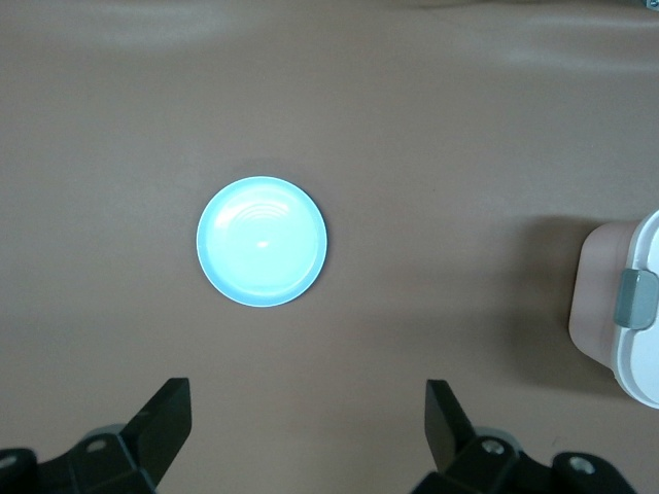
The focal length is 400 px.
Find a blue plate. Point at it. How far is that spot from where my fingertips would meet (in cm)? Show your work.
Where the fingertips would meet: pixel (307, 402), depth ~ 16.4 cm
Blue plate: pixel (262, 234), depth ~ 57.8 cm
Ahead = object depth - fingertip depth = 57.8 - 16.4 = 41.4 cm
Right of the fingertips ~ -9.2 cm
Down from the fingertips ~ -8.7 cm
Total distance = sqrt(ahead**2 + right**2 + down**2) = sqrt(41.4**2 + (-9.2)**2 + (-8.7)**2) = 43.3 cm
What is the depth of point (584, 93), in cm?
57.3
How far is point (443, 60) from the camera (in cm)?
57.2
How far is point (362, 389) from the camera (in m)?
0.59
